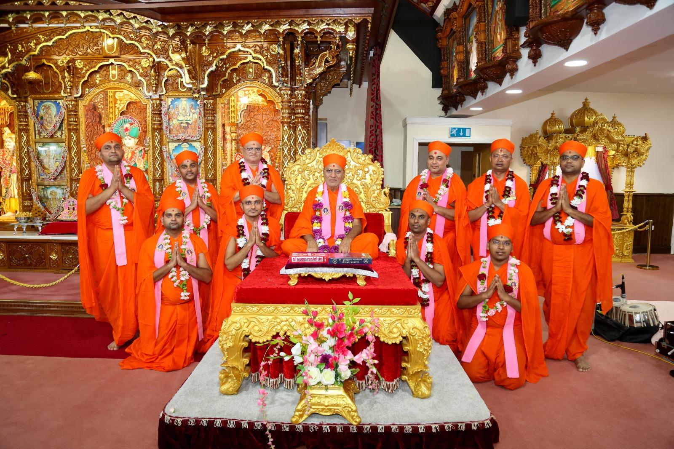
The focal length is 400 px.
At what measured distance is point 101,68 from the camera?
25.2 feet

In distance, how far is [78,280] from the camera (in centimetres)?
691

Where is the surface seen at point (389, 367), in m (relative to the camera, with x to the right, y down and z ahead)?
(0.40, 1.09, 3.09)

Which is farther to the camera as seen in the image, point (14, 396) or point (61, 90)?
point (61, 90)

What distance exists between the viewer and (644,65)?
750 centimetres

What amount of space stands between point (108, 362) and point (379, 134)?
624 cm

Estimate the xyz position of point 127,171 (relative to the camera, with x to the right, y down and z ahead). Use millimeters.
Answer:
(-2481, -632, 4785)

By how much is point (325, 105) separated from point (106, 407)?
8.76 m

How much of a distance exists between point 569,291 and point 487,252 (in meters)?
0.91

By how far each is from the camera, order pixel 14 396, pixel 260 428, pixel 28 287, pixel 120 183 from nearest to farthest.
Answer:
pixel 260 428 < pixel 14 396 < pixel 120 183 < pixel 28 287

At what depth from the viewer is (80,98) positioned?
773 cm

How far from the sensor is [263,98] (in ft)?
24.9

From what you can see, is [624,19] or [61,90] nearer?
[624,19]

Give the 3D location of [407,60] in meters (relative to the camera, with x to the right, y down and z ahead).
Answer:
(1.89, -4.38, 10.73)

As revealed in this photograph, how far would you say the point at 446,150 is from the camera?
4.75 meters

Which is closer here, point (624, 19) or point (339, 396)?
point (339, 396)

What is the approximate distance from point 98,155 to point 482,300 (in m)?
7.55

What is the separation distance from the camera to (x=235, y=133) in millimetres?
7641

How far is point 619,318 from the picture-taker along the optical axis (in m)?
5.02

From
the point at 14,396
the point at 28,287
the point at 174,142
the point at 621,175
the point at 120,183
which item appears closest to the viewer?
the point at 14,396

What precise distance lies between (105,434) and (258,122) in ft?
18.9

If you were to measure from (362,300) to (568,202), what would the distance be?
2746mm

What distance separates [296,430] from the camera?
277 centimetres
